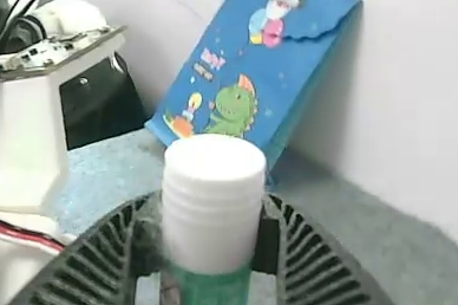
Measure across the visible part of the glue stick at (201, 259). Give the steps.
Actual span ~ 1.9 cm
Edge pixels: (164, 258), (250, 261)
Span in pixels = sqrt((250 - 164)**2 + (261 - 258)**2) = 86 px
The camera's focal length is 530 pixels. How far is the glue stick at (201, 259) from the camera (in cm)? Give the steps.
Depth = focal length * actual span / span in pixels = 530 * 1.9 / 86 = 11.7 cm
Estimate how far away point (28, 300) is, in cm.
8.6
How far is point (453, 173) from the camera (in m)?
0.535
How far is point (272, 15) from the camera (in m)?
0.633
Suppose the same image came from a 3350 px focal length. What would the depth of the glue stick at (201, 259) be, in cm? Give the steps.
Depth = focal length * actual span / span in pixels = 3350 * 1.9 / 86 = 74.0 cm
